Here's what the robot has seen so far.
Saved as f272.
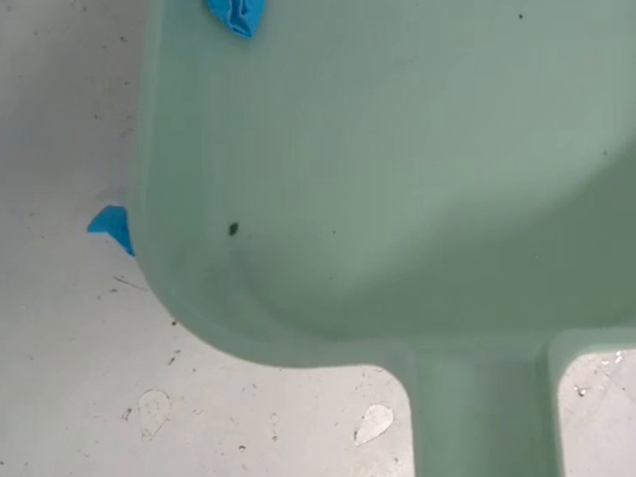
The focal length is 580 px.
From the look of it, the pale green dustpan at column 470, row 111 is 14.9 centimeters from the camera.
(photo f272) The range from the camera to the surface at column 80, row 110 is 22.5 centimeters.
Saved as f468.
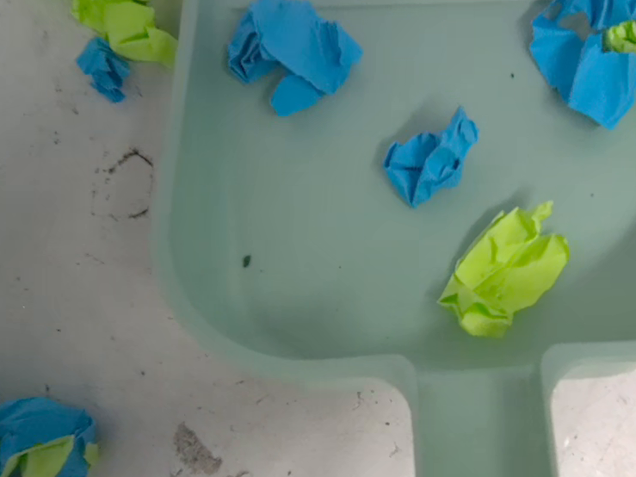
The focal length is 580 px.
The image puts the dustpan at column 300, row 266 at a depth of 16.6 centimeters.
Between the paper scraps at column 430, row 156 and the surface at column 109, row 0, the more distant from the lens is the surface at column 109, row 0.
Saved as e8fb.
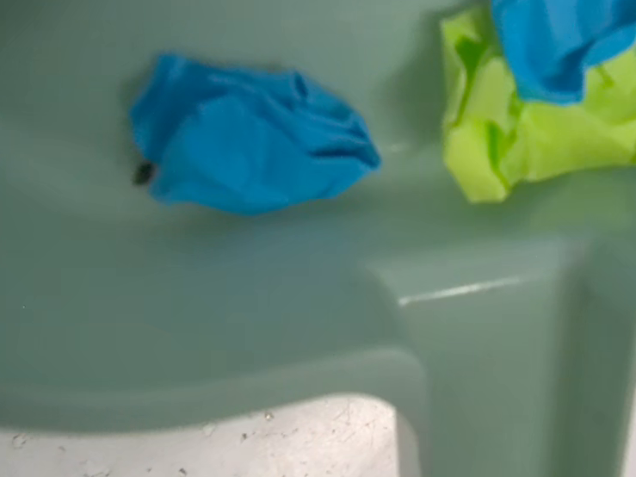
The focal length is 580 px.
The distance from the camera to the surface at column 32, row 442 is 16.7 centimeters.
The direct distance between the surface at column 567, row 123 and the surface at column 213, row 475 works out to 12.8 centimeters.
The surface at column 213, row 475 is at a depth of 16.6 centimeters.
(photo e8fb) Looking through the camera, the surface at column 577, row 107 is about 9.5 centimeters away.
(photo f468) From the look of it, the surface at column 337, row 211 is 17.0 centimeters from the camera.
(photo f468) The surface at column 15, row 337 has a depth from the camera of 21.6 centimeters.
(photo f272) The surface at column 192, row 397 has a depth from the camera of 23.2 centimeters.
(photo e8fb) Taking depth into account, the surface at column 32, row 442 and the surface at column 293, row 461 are 6.8 centimeters apart.
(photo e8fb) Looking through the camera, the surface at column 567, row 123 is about 9.5 centimeters away.
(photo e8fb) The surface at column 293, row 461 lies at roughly 16.3 centimeters from the camera.
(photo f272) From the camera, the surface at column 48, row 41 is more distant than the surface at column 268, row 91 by 6.3 centimeters.
